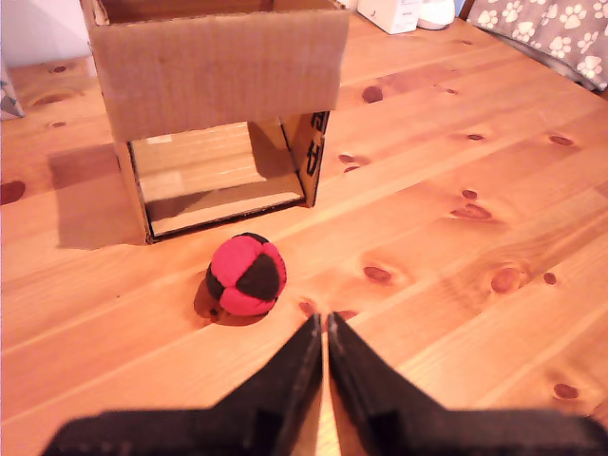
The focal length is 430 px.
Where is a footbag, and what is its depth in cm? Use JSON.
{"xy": [248, 276], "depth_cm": 28.8}
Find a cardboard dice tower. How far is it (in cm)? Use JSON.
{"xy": [223, 66], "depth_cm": 25.8}
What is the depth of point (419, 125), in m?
0.509
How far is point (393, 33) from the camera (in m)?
0.677
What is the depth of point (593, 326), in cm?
34.1
